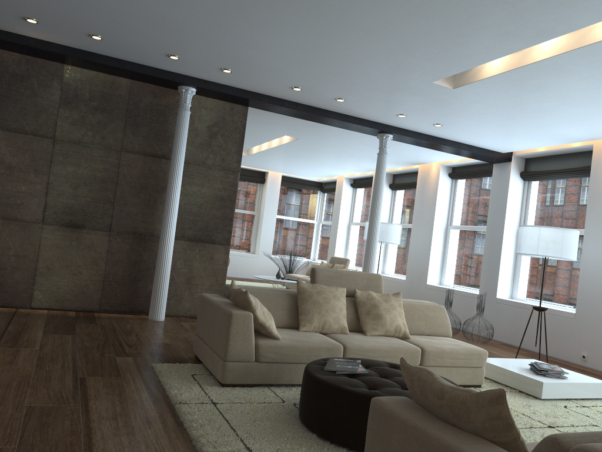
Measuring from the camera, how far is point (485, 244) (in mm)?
8775

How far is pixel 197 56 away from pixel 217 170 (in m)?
1.73

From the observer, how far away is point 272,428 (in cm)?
316

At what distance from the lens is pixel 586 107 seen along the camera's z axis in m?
5.64

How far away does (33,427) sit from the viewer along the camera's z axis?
9.16 ft

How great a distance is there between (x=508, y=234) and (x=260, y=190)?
25.6ft

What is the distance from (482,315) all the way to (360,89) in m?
4.01

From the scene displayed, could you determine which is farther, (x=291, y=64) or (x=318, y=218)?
(x=318, y=218)

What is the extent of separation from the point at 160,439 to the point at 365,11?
332cm

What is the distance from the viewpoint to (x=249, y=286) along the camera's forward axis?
189 inches

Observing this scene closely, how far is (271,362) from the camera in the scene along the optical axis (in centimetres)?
402

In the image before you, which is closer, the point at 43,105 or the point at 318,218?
the point at 43,105

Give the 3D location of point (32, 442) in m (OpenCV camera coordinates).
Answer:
(-1.34, 1.08, 2.61)

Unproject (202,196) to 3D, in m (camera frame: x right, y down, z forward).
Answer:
(-1.30, -0.39, 6.86)

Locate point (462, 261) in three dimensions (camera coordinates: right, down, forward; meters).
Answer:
(3.01, 0.65, 9.69)

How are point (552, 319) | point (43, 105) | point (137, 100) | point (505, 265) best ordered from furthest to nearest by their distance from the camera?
point (505, 265)
point (552, 319)
point (137, 100)
point (43, 105)

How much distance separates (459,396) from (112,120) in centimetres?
574

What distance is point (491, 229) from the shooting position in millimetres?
8687

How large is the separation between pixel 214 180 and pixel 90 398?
3964mm

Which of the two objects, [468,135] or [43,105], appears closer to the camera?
[43,105]

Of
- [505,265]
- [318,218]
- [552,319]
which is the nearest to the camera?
[552,319]

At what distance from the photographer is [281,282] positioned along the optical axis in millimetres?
14397

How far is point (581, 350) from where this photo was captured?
22.8 feet
